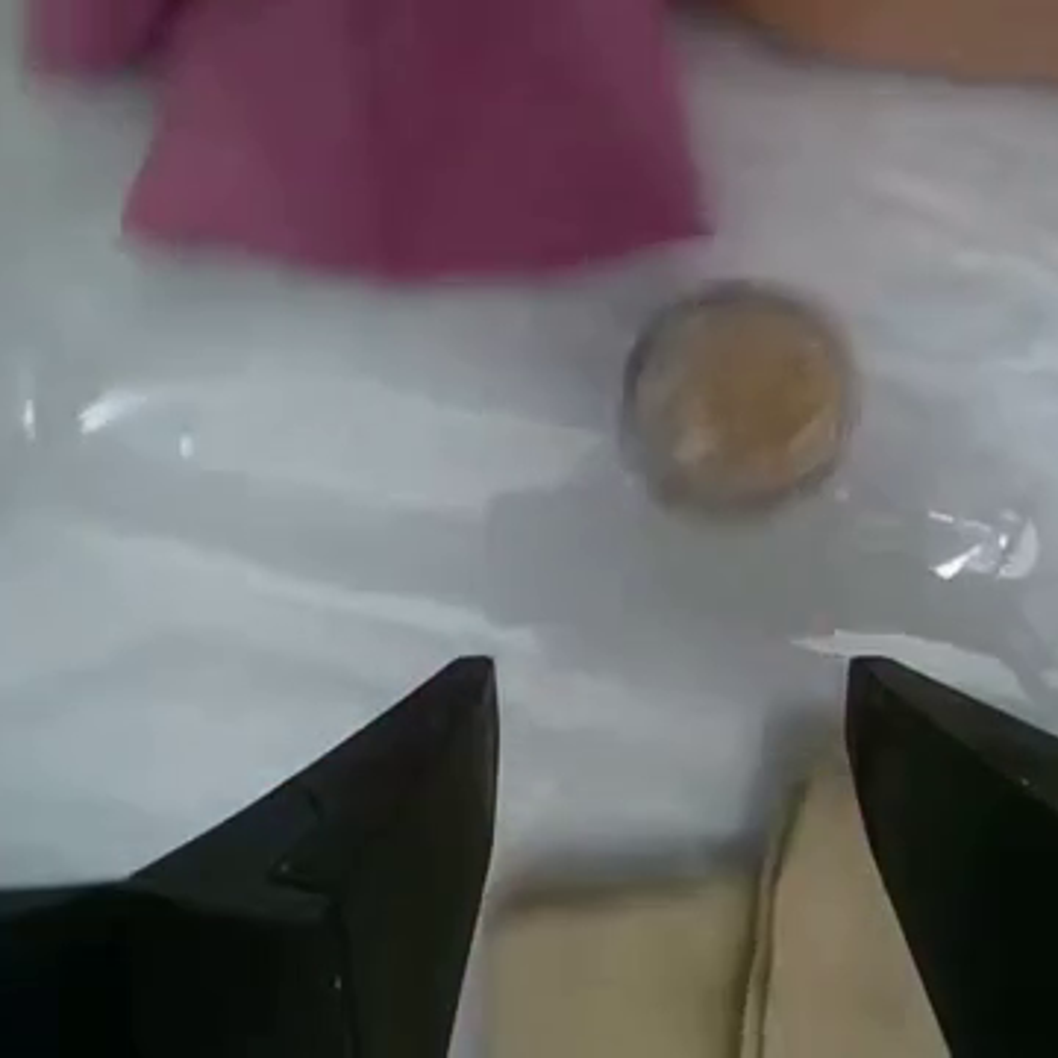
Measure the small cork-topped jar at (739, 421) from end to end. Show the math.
Real span ~ 3.8 cm
Opposite edges: (739, 283), (739, 512)
Apparent span = 512 - 283 = 229 px
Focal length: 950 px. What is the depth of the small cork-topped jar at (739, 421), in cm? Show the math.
Depth = focal length * real span / apparent span = 950 * 3.8 / 229 = 15.8 cm
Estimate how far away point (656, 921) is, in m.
0.21
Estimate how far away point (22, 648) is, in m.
0.23
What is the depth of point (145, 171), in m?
0.21
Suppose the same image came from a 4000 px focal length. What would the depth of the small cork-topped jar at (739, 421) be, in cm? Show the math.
Depth = focal length * real span / apparent span = 4000 * 3.8 / 229 = 66.4 cm
